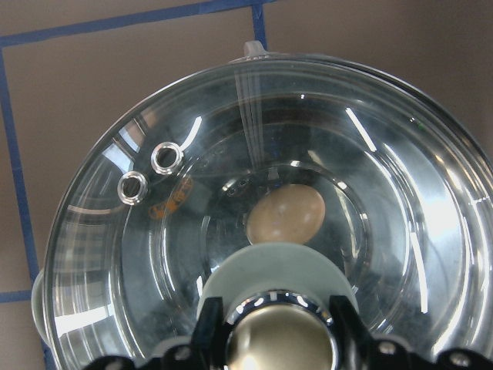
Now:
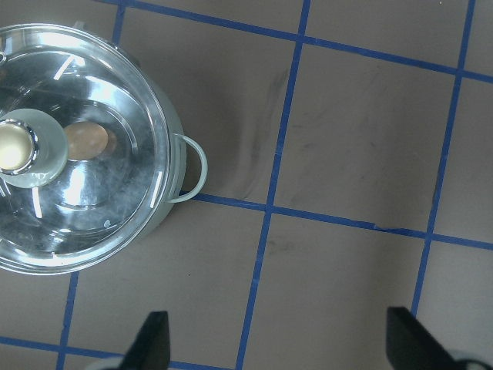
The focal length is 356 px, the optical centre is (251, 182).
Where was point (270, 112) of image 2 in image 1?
out of view
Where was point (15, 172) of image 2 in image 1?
out of view
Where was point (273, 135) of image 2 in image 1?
out of view
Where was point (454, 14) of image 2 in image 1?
out of view
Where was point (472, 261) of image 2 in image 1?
out of view
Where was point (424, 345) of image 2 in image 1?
on the gripper
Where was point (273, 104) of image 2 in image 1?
out of view
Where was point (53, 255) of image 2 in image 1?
out of view
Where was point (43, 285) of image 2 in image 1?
out of view
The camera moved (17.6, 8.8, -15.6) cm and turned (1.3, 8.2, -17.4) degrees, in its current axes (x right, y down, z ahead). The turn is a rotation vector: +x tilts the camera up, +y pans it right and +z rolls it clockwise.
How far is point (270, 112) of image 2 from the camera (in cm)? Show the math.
Same point in image 1: out of view, so can't triangulate
Depth by eye: about 48.7 cm
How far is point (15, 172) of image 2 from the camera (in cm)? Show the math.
Same point in image 1: out of view, so can't triangulate
Depth by eye: about 28.4 cm
